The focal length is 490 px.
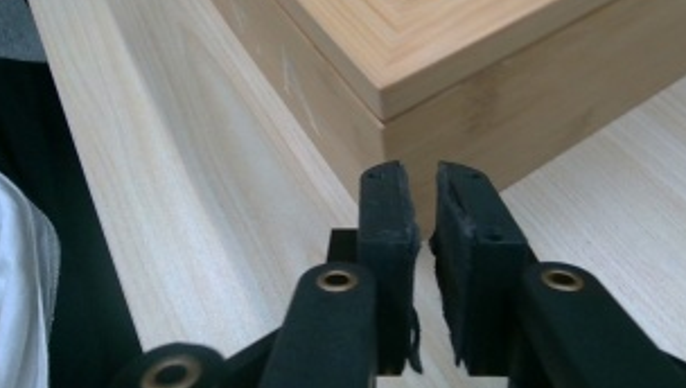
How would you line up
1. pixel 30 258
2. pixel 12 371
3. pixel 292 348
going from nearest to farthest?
pixel 292 348 < pixel 12 371 < pixel 30 258

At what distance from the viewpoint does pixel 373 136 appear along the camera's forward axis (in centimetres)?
12.4

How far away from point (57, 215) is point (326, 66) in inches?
9.62

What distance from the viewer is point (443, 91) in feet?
0.381

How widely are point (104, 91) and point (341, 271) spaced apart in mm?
213

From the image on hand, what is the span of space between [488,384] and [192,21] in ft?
0.734

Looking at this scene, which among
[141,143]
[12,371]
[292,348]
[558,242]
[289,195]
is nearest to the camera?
[292,348]

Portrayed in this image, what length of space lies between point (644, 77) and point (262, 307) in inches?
6.50

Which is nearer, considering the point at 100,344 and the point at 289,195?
the point at 289,195

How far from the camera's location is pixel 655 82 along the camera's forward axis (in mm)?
187

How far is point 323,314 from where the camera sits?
2.47 inches

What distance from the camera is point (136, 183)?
0.685ft

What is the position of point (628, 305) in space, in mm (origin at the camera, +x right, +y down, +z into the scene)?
(94, 37, 156)

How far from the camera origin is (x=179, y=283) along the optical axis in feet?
0.600

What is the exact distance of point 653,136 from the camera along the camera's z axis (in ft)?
0.615

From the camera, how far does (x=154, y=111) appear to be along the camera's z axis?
229 millimetres

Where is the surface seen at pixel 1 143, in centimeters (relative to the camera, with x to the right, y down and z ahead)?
(-21.5, -3.2, 32.1)

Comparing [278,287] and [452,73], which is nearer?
[452,73]

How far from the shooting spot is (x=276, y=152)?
0.208 m

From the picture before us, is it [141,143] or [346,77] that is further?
[141,143]

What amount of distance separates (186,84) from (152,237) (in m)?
0.081

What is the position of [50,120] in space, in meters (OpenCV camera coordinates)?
(-0.191, -0.048, 0.331)

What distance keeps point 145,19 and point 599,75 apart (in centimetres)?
22.8
